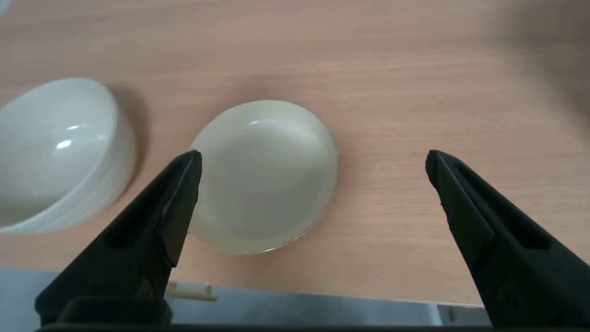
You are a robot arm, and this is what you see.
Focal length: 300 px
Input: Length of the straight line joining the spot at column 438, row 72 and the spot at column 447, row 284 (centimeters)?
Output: 20.1 cm
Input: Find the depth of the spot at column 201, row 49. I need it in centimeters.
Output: 38.8 cm
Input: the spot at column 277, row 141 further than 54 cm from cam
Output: no
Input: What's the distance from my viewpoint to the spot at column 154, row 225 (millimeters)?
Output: 81 mm
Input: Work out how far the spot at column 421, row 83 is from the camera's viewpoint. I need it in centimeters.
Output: 29.4 cm
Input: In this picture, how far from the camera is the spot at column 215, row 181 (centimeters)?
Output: 28.1 cm
